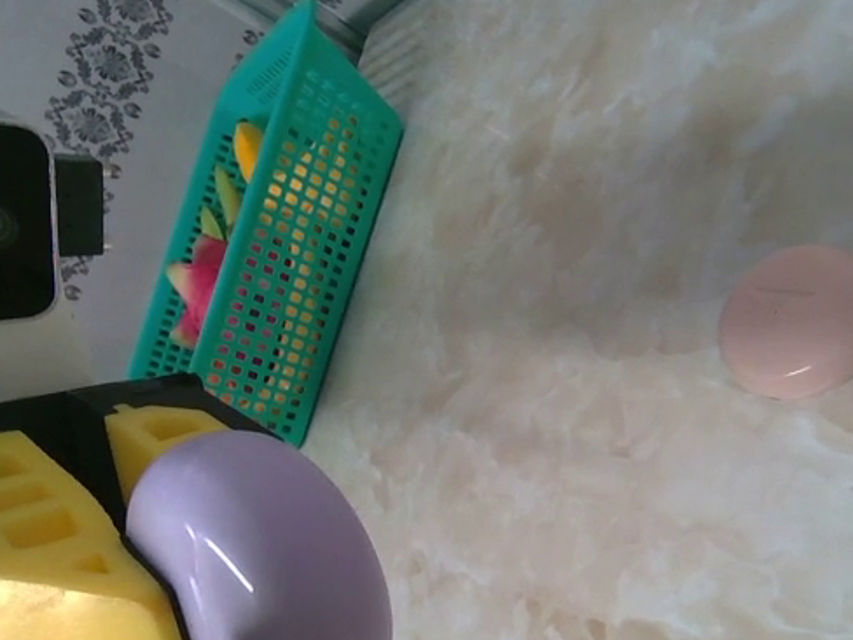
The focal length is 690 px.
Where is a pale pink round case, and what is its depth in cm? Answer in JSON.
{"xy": [804, 313], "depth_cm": 20.5}
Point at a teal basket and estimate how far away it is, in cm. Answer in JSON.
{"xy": [299, 238], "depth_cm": 50.1}
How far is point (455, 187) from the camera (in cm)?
44.9
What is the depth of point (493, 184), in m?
0.411
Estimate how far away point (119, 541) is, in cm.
10.7
